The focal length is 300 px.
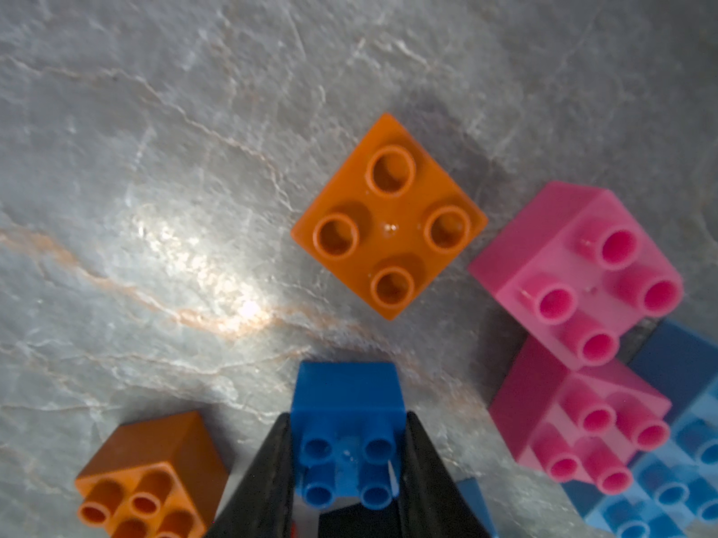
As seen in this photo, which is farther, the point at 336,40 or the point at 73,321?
the point at 73,321

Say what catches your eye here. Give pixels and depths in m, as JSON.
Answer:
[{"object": "dark blue square lego brick", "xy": [347, 390], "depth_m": 0.088}]

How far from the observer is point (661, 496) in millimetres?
93

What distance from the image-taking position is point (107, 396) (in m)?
0.10

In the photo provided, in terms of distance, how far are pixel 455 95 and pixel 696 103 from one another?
0.196 ft

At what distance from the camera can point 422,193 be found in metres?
0.06

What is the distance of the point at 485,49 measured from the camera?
0.233ft

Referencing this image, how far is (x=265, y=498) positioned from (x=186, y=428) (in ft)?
0.16

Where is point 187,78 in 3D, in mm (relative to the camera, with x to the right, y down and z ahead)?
(-41, -43, 69)

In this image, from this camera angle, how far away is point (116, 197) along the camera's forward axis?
78 mm

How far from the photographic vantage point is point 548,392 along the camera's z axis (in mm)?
86

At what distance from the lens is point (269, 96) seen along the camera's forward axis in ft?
0.23

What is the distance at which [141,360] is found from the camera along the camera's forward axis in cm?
9.5

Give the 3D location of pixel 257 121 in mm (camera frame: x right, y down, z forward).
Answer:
(-25, -34, 73)

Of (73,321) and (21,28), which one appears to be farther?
(73,321)

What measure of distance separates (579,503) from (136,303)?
0.500ft

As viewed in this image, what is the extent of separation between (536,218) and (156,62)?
0.325 feet

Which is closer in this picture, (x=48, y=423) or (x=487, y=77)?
(x=487, y=77)
